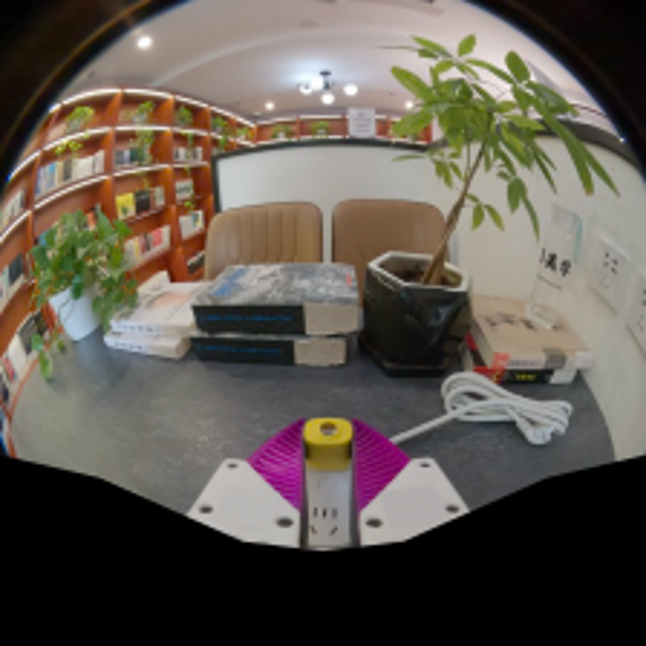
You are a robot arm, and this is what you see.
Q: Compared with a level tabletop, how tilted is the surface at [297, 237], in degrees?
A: 76 deg
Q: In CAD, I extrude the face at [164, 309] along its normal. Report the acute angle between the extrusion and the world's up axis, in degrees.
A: 1 deg
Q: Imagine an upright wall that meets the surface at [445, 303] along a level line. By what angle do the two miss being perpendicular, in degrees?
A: 89 deg
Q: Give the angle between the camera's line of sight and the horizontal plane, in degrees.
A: 32 deg
